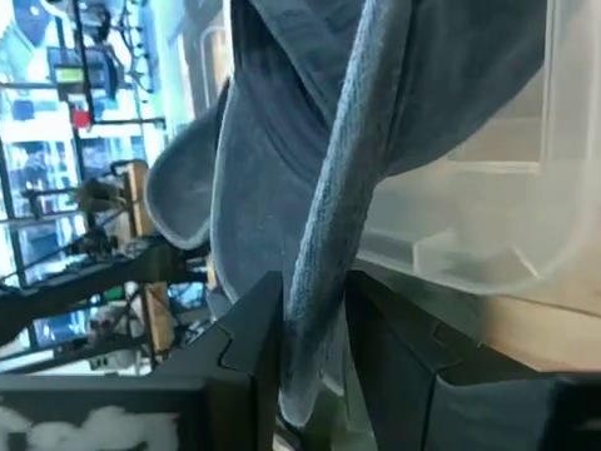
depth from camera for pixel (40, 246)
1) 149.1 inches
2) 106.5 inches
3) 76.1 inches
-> 1
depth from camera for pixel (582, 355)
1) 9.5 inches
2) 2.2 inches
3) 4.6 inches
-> 1
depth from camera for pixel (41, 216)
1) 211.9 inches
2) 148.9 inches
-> 2
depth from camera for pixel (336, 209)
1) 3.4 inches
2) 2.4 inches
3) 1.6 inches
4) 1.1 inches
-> 1
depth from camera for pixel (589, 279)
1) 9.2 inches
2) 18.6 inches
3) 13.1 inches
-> 1
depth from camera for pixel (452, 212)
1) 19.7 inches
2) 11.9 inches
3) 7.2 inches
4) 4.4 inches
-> 2
